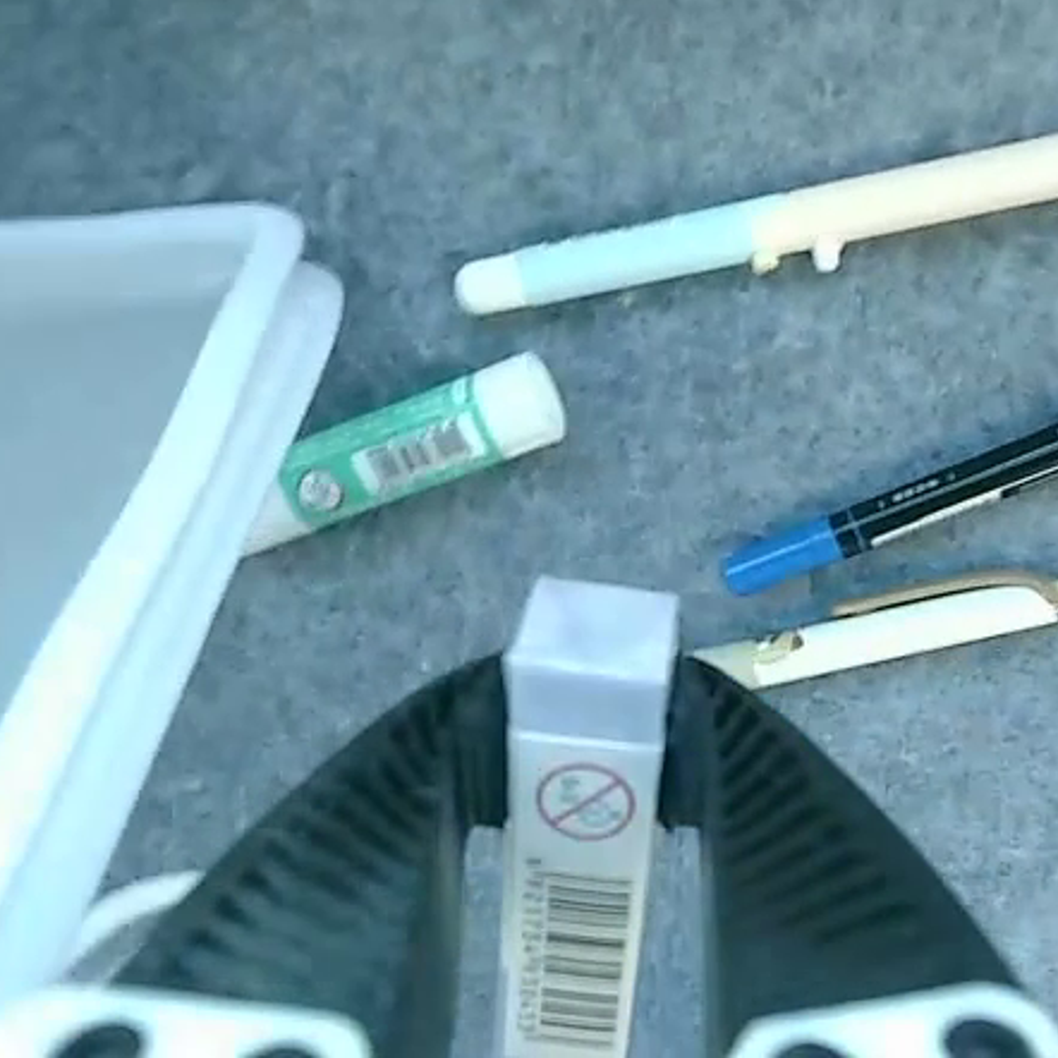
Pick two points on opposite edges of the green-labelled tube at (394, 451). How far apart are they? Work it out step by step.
Physical size ≈ 1.9 cm
Opposite edges: (378, 410), (410, 493)
Size in the image = √((410 − 378)² + (493 − 410)²) = 89 px
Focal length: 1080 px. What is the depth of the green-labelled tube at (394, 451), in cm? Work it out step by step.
Distance = focal length × physical size ÷ size in the image = 1080 × 1.9 ÷ 89 = 23.1 cm
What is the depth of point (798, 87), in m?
0.220
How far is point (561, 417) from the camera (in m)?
0.232
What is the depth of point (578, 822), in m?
0.123
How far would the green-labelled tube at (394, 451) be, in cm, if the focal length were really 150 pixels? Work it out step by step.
Distance = focal length × physical size ÷ size in the image = 150 × 1.9 ÷ 89 = 3.2 cm
